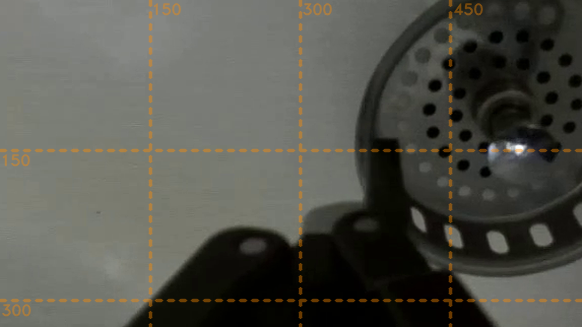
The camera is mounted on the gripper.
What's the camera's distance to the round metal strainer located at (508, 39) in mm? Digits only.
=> 183
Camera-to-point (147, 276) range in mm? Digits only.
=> 249
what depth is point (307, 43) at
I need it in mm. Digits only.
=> 205
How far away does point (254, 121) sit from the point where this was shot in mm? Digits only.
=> 220
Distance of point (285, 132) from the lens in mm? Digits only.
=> 221
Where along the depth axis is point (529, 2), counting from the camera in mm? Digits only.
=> 179
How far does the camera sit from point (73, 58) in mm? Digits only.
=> 212
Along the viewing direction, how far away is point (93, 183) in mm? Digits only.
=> 234
